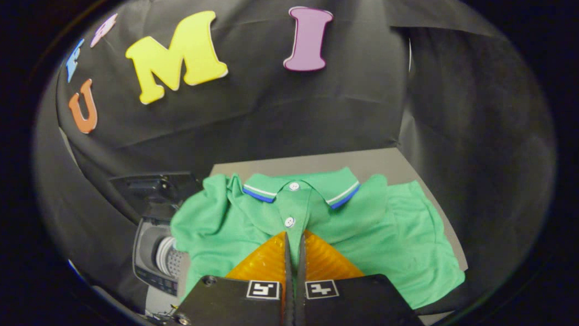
**Is the camera closer to point x=314, y=46 than to point x=313, y=132? Return a boolean.**
true

**how far away is point x=293, y=121 from the camera in this shot**
62.6 centimeters

**Could you estimate how far point x=259, y=80 is from the camera?**
49.7 centimeters

**distance from point x=152, y=164 to point x=232, y=124?**
47.8 centimeters

**What depth does the camera see point x=152, y=164 at?**
64.5 centimeters

